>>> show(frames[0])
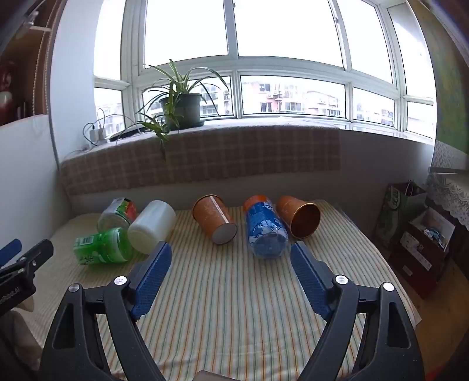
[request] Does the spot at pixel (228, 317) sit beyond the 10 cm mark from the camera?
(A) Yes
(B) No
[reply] (A)
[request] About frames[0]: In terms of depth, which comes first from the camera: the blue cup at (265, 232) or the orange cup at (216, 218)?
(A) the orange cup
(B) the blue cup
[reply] (B)
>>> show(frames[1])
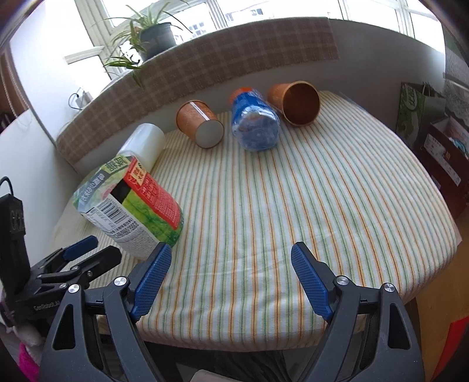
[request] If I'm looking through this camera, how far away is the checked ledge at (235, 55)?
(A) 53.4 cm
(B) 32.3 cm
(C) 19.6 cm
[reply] (B)
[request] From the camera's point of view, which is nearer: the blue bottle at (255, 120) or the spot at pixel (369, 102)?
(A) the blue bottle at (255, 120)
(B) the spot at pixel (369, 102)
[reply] (A)
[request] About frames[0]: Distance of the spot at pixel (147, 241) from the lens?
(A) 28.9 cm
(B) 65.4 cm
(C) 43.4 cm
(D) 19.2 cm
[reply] (A)
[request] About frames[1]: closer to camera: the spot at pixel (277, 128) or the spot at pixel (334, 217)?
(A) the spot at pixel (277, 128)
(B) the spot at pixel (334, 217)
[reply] (B)
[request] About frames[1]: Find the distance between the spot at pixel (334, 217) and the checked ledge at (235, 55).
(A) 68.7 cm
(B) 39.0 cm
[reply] (B)
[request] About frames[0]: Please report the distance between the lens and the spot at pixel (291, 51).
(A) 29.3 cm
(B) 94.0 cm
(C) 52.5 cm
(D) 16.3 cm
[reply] (B)
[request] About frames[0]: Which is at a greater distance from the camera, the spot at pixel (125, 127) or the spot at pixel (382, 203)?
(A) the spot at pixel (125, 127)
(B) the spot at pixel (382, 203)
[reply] (A)
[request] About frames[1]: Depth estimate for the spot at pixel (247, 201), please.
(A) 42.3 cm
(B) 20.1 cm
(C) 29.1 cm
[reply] (B)
